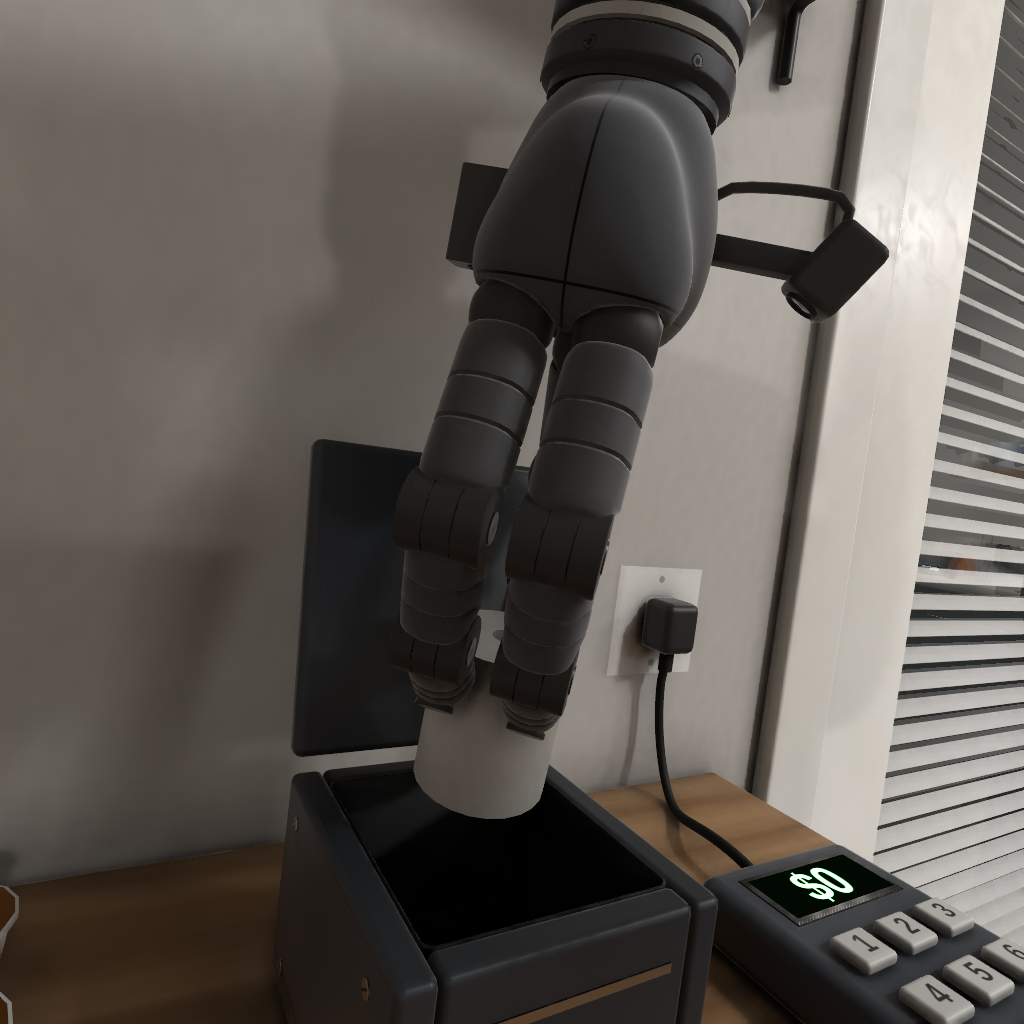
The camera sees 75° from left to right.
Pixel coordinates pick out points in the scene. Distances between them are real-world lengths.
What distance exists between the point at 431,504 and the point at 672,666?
35.0 centimetres

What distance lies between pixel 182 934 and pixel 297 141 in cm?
36.8

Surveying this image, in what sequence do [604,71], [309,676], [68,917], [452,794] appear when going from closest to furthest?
1. [604,71]
2. [452,794]
3. [309,676]
4. [68,917]

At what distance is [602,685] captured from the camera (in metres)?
0.464

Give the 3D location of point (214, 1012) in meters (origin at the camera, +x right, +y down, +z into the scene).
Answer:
(-0.110, 0.185, 0.245)

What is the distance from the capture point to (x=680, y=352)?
468 millimetres

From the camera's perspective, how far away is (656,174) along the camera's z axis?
6.55 inches

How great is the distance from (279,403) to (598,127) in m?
0.227

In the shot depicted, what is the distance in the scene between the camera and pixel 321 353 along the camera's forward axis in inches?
13.64

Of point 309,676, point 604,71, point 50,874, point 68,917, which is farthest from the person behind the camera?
point 50,874

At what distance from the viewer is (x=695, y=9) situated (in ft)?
0.590

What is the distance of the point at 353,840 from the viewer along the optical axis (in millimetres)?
218

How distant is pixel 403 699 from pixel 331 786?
0.044 metres

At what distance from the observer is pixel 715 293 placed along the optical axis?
479 mm

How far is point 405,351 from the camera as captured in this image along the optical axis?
369 mm

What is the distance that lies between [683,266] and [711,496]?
34.4 centimetres

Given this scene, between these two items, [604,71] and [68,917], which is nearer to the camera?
[604,71]

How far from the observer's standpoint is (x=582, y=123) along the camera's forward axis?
16.5cm

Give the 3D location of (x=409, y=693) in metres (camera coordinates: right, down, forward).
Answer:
(-0.044, 0.077, 0.283)

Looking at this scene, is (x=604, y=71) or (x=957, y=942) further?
(x=957, y=942)

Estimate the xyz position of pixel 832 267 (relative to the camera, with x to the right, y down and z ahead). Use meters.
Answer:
(0.096, -0.074, 0.200)

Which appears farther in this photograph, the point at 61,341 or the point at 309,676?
the point at 61,341

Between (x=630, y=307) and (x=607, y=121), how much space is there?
1.76 inches
